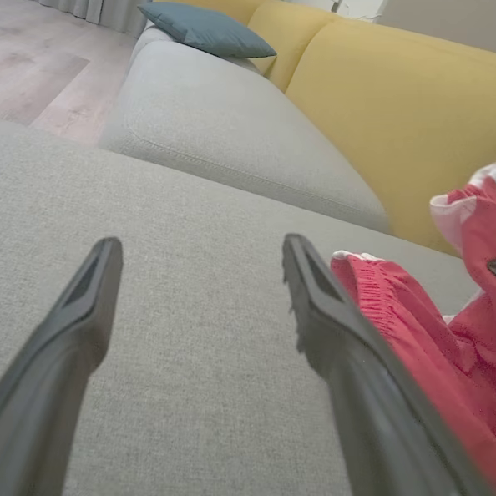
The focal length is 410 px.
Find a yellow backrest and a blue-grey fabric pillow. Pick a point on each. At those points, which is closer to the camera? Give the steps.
Yellow backrest: pixel (427, 106), depth ≈ 84.6 cm
Blue-grey fabric pillow: pixel (204, 29), depth ≈ 166.6 cm
Depths: 84.6 < 166.6
Closer: yellow backrest
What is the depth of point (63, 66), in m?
2.04
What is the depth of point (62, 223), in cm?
32.0
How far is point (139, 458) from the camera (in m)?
0.20
